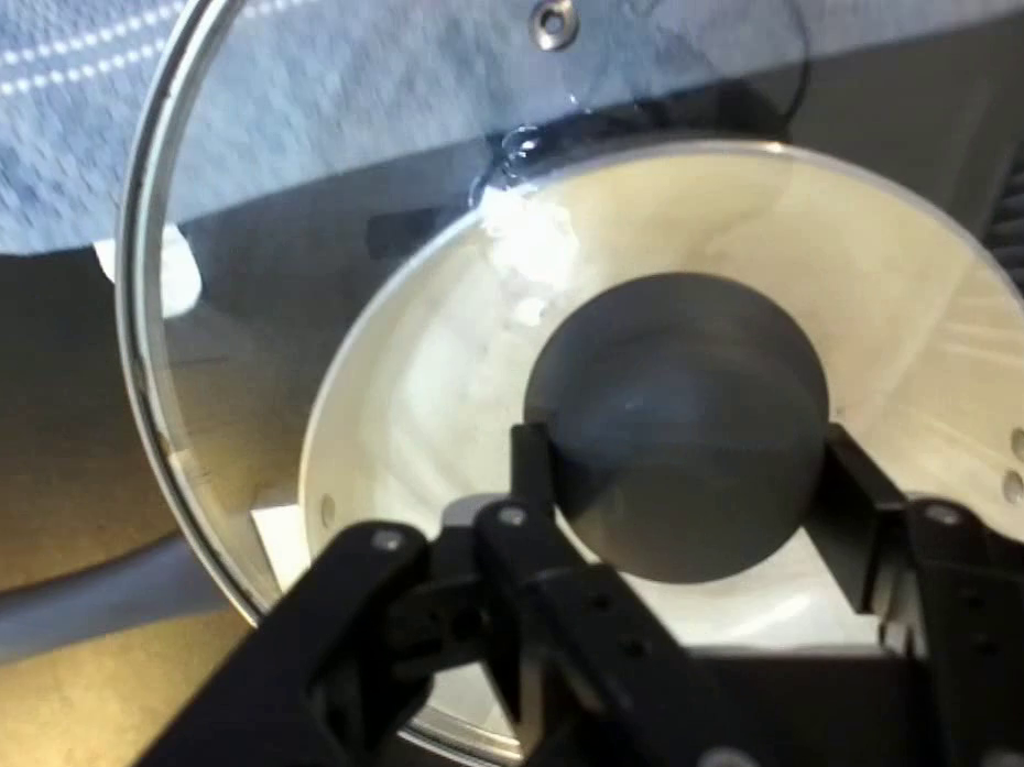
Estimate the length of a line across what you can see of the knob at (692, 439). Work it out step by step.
Actual span: about 6.2 cm
Opposite edges: (627, 282), (746, 569)
Span in pixels = sqrt((746 - 627)^2 + (569 - 282)^2) = 311 px
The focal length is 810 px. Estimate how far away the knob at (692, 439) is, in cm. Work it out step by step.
Distance = focal length * actual span / span in pixels = 810 * 6.2 / 311 = 16.1 cm
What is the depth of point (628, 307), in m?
0.164
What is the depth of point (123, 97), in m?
0.284
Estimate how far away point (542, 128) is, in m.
0.290
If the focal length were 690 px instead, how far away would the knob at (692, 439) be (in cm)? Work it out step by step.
Distance = focal length * actual span / span in pixels = 690 * 6.2 / 311 = 13.8 cm
